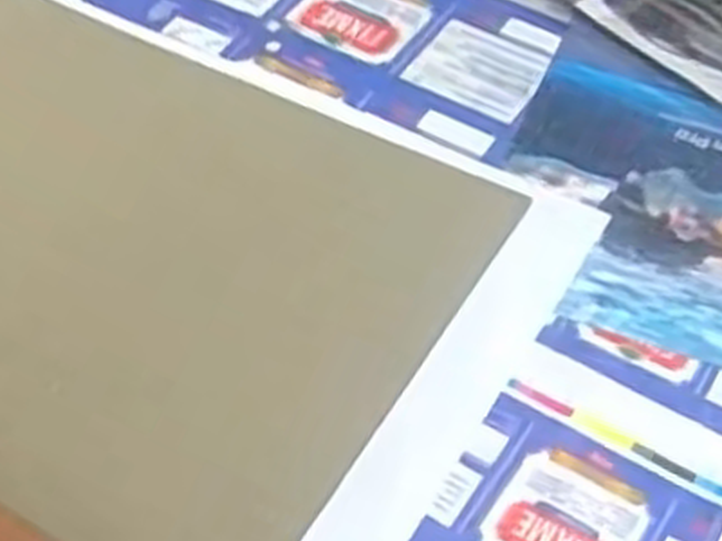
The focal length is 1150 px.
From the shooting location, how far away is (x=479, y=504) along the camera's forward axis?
0.294 m

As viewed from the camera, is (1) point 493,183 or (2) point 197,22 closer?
(1) point 493,183

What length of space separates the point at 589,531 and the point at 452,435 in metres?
0.044

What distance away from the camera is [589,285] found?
34.1 centimetres

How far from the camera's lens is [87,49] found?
42.4cm

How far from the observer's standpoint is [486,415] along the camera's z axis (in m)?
0.311

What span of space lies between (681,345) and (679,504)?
0.171 feet

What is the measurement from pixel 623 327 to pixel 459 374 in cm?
5.4

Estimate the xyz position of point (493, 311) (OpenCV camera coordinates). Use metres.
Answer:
(0.038, 0.012, 0.326)

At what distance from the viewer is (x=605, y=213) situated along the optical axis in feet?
1.178

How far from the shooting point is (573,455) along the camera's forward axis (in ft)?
0.998

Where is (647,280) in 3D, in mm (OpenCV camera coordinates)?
(85, 3, 344)

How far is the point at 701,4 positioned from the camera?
42.1cm

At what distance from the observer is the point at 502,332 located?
1.061 ft

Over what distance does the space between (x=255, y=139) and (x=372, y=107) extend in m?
0.043

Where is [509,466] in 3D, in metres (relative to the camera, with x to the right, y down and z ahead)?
(0.040, 0.052, 0.302)

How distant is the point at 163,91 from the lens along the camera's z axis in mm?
411

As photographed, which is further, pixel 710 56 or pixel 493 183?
pixel 710 56

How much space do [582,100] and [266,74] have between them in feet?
0.352

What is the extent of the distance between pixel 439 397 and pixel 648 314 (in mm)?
71
